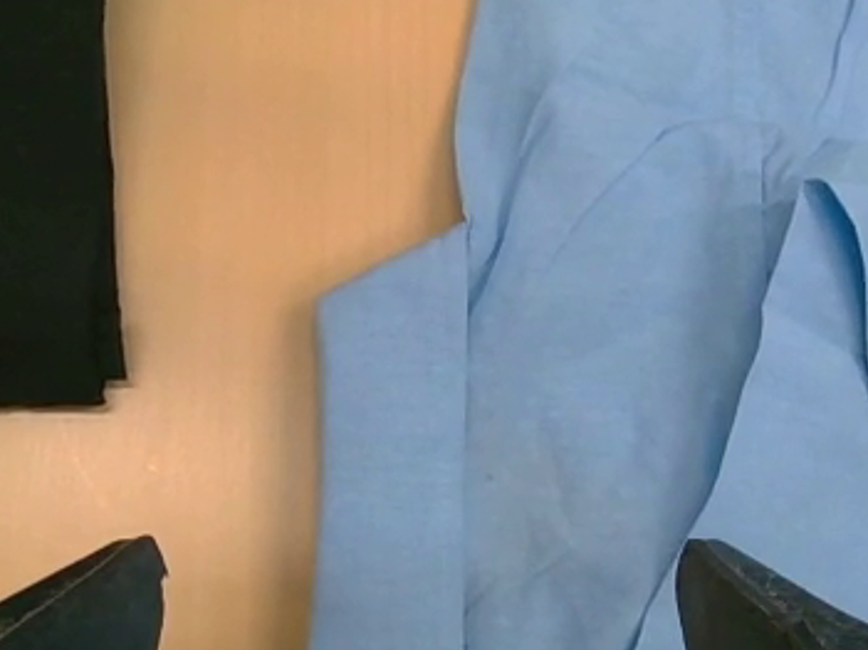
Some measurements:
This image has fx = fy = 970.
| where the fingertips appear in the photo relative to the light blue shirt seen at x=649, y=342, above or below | Below |
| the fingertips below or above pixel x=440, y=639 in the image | Above |
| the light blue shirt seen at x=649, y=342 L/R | Right |
